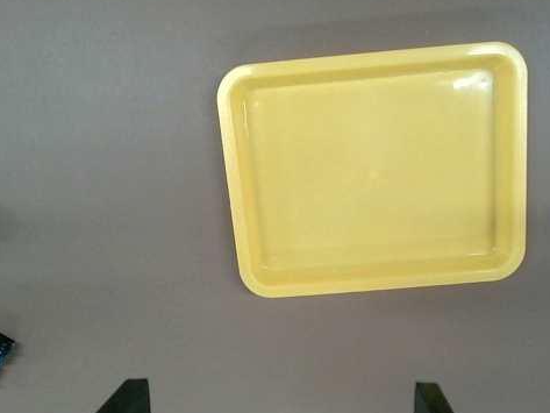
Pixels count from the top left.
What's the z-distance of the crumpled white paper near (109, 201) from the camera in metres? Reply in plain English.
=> The camera can't see the crumpled white paper from here.
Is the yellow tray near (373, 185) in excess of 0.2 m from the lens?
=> Yes.
